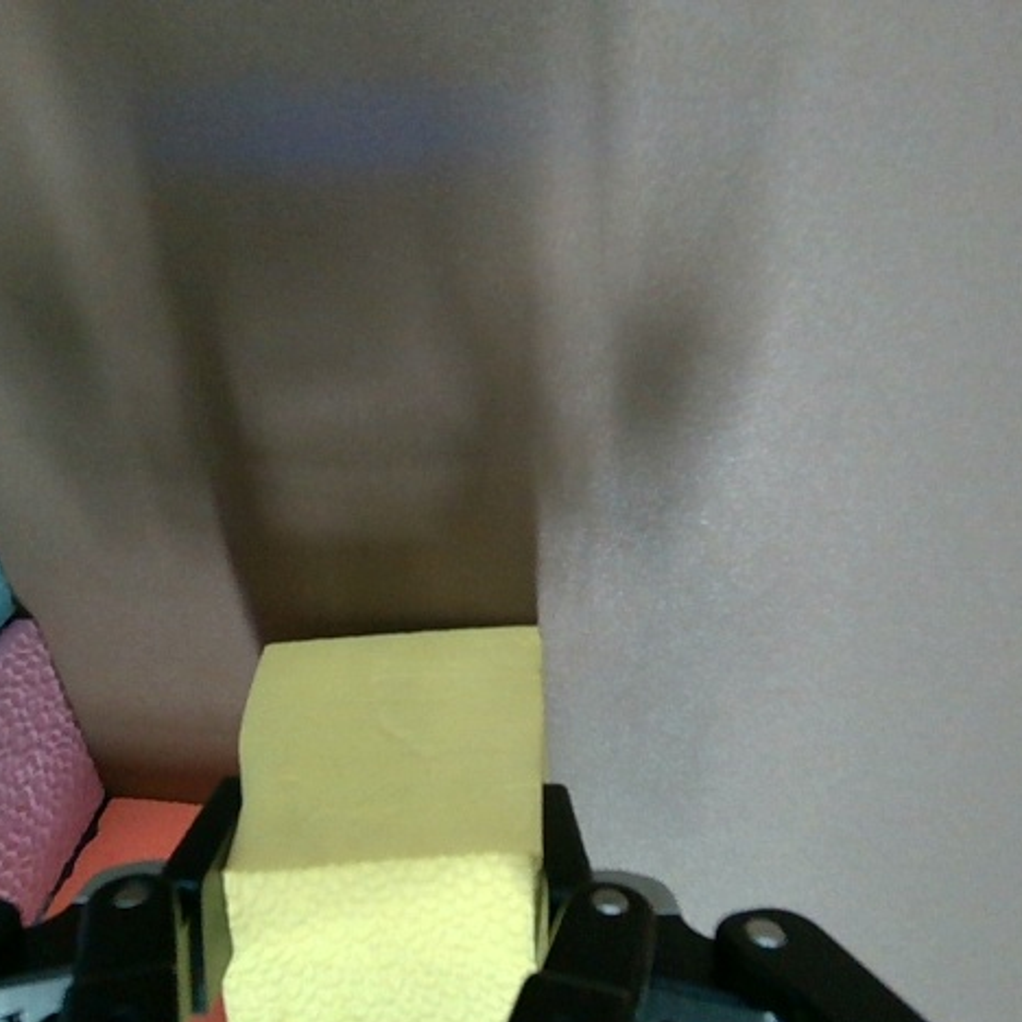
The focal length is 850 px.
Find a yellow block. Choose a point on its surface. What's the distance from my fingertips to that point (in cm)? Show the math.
Where the fingertips would meet: pixel (392, 853), depth: about 16.4 cm
Yellow block: pixel (383, 872), depth: about 12.6 cm
Ahead = object depth - fingertip depth = 12.6 - 16.4 = -3.8 cm
Right of the fingertips: about 0.1 cm
Down from the fingertips: about -1.2 cm
Total distance = sqrt(ahead^2 + right^2 + down^2) = sqrt((-3.8)^2 + 0.1^2 + (-1.2)^2) = 4.0 cm
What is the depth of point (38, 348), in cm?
16.2
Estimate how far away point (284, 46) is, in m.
0.13
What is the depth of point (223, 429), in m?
0.17
